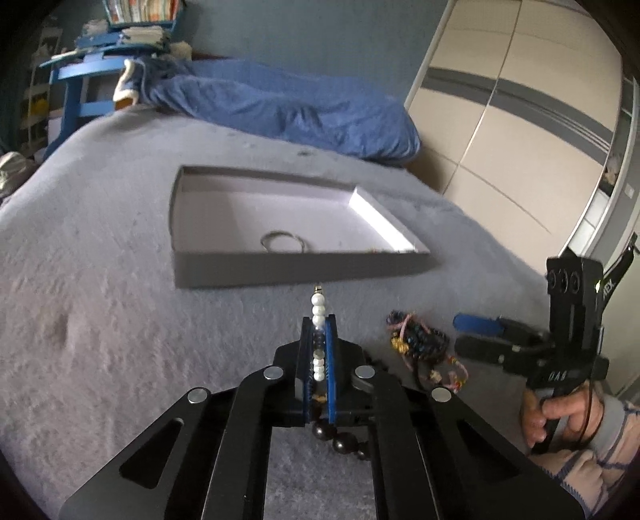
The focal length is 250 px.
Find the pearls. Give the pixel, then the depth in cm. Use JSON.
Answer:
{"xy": [318, 308], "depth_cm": 11.1}

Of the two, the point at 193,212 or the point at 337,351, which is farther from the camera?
the point at 193,212

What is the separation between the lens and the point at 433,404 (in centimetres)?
6.0

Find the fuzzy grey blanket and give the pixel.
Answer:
[100, 320]

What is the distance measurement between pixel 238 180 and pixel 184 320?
226mm

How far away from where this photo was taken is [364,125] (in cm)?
95.1

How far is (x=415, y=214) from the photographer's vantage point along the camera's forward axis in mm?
556

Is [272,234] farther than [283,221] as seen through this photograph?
No

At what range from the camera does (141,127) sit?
0.47 metres

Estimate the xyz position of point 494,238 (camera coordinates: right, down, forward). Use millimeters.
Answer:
(596, -88, 688)

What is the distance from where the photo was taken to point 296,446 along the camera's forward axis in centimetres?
10.8

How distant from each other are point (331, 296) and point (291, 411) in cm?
16.0

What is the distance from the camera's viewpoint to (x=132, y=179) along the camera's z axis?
0.26 m

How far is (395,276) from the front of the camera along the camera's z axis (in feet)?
0.95

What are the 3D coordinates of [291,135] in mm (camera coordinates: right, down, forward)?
(-116, -519, 890)

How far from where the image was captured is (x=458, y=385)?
0.554 feet

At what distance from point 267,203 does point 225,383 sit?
253mm

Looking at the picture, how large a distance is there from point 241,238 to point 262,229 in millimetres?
33
